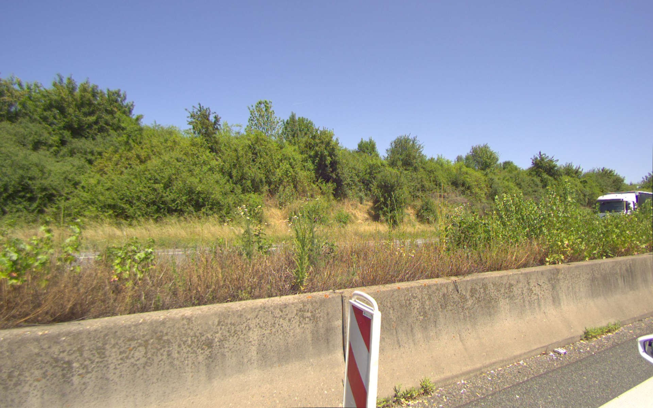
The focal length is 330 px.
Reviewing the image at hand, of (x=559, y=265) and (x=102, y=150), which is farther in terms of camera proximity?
(x=102, y=150)

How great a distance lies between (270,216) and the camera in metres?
26.1

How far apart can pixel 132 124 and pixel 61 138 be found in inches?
169

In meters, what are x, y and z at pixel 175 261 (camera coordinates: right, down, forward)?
(-5.19, 1.79, 11.30)

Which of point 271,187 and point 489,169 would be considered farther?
point 489,169

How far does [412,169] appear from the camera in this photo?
123 feet

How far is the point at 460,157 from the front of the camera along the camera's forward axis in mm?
49830

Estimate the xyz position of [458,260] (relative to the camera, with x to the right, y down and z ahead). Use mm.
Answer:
(1459, 587, 3763)

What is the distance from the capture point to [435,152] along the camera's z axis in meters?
46.5

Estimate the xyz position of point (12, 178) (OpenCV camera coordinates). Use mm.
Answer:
(-17084, -1440, 18045)

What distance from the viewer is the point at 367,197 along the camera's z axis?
33.6 m

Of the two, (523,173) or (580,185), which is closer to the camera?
(523,173)

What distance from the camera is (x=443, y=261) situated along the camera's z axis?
13.5ft

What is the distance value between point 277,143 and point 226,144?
5526mm

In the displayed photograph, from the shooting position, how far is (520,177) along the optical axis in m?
46.6

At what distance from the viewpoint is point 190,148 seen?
2411cm

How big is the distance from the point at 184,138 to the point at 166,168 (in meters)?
4.56

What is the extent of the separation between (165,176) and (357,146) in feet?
89.4

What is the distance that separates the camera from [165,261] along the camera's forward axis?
10994 mm

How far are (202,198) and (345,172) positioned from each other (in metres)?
13.4

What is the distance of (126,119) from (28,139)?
5488mm

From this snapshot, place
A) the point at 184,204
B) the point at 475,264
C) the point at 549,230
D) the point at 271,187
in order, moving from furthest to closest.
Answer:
the point at 271,187, the point at 184,204, the point at 549,230, the point at 475,264

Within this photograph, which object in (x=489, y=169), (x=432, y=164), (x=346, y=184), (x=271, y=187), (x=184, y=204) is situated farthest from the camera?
(x=489, y=169)
